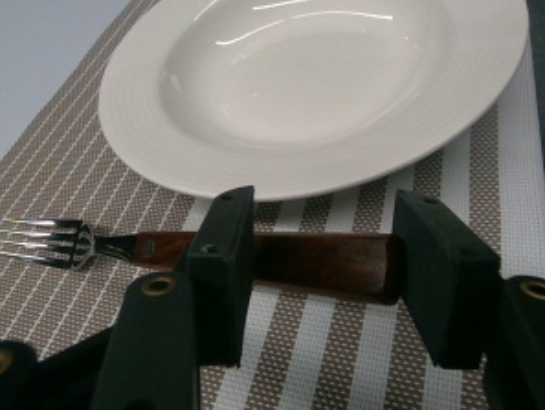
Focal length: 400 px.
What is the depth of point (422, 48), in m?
0.207
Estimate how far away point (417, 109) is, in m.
0.167
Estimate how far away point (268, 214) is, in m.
0.186
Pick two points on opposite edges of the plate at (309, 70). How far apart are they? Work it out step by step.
True span ≈ 19.6 cm
Edge pixels: (101, 84), (507, 84)
Span in pixels = 507 - 101 = 406 px
